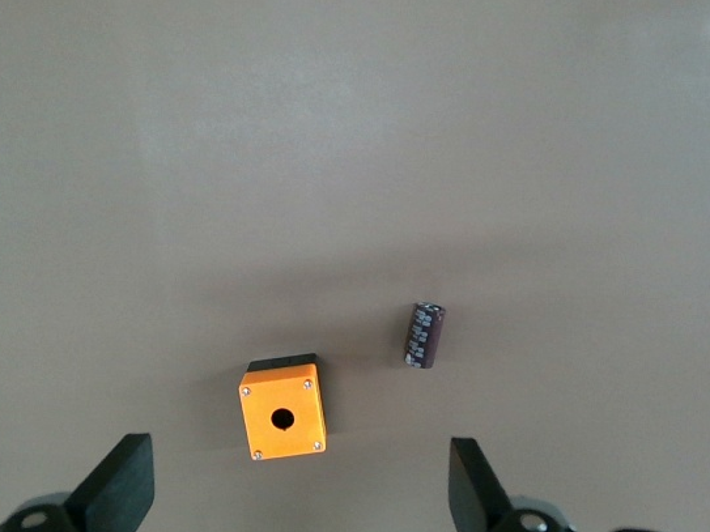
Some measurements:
the spot at (266, 465) distance to camera: 55.4 centimetres.
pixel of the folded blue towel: No folded blue towel in this image.
small black cylinder pixel: (426, 332)
the spot at (341, 335) z distance from camera: 53.1 centimetres.
